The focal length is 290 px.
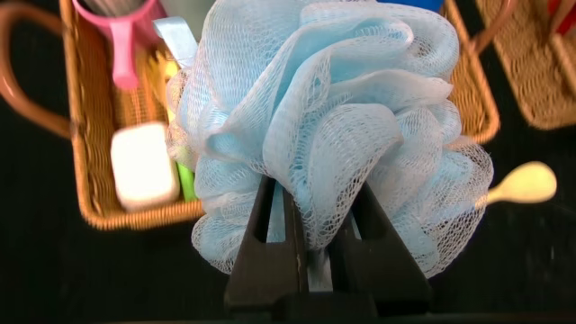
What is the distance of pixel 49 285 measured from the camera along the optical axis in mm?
293

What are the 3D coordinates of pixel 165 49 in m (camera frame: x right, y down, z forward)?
(-0.139, -0.132, 0.345)

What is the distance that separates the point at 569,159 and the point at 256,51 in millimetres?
429

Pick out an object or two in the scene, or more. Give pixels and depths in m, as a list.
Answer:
- white soap bar [144, 166]: 0.291 m
- pink cup [121, 36]: 0.286 m

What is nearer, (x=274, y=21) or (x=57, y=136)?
(x=274, y=21)

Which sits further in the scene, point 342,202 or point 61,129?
point 61,129

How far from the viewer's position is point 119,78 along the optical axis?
27.0 cm

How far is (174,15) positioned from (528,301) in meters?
0.484

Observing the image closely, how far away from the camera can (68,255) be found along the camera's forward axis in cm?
30.1

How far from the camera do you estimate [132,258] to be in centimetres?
30.3

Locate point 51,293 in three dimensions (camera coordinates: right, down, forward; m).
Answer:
(-0.233, 0.135, 0.291)

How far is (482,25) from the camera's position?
38.4cm

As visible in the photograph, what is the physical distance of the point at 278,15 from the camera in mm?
113

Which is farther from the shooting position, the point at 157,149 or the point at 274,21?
the point at 157,149

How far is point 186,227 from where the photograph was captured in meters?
0.313

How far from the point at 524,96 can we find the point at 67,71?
507 millimetres

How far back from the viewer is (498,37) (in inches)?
14.67

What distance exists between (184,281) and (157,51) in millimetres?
262
